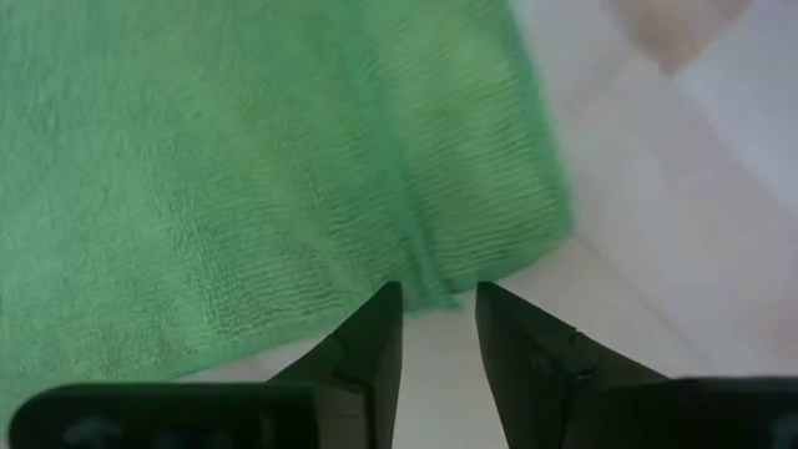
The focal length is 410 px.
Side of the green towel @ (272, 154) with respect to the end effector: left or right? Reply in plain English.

Hmm, left.

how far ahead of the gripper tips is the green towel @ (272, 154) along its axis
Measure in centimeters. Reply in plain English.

Roughly 1.5 cm ahead of the tips.

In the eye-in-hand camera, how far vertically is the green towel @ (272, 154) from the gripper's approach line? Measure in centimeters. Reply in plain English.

Around 3.5 cm up, I think.

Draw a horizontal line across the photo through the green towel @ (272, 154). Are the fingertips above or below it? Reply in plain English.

The fingertips appear below the green towel @ (272, 154) in the photo.

